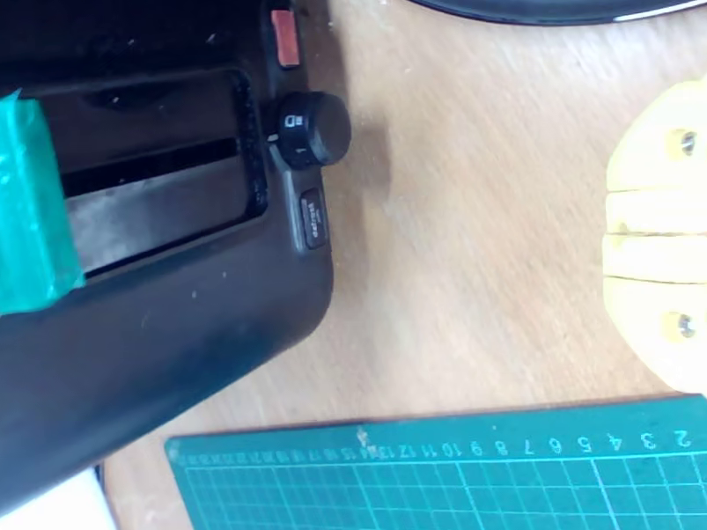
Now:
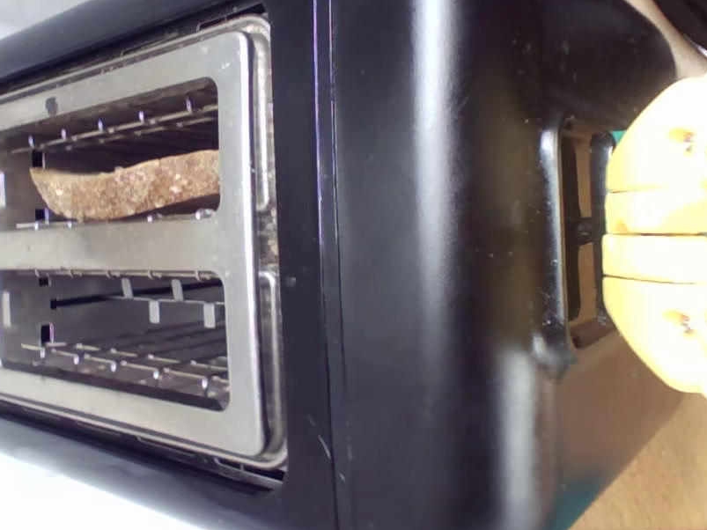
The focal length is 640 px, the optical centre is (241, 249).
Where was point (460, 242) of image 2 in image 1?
out of view
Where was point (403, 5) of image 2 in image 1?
out of view
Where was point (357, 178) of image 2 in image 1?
out of view
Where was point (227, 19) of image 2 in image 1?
out of view
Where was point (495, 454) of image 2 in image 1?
out of view
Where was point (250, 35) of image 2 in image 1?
out of view
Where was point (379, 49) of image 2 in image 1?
out of view
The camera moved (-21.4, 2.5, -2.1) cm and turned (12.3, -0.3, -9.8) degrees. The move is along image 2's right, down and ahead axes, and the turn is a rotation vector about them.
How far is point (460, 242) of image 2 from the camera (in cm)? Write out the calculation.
Same point in image 1: out of view, so can't triangulate
Depth by eye ≈ 20.3 cm
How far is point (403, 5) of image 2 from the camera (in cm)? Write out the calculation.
Same point in image 1: out of view, so can't triangulate
Depth by eye ≈ 20.8 cm
